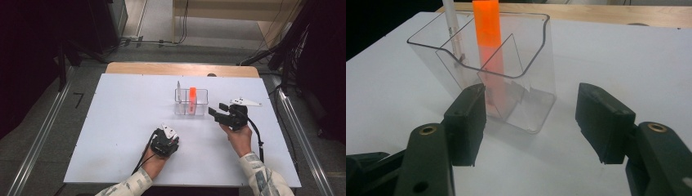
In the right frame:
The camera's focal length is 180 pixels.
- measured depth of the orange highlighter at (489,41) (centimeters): 17
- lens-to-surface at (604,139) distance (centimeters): 8
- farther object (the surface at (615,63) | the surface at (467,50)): surface at (615,63)
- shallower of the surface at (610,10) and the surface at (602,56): surface at (602,56)
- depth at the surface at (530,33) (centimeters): 17
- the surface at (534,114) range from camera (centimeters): 17
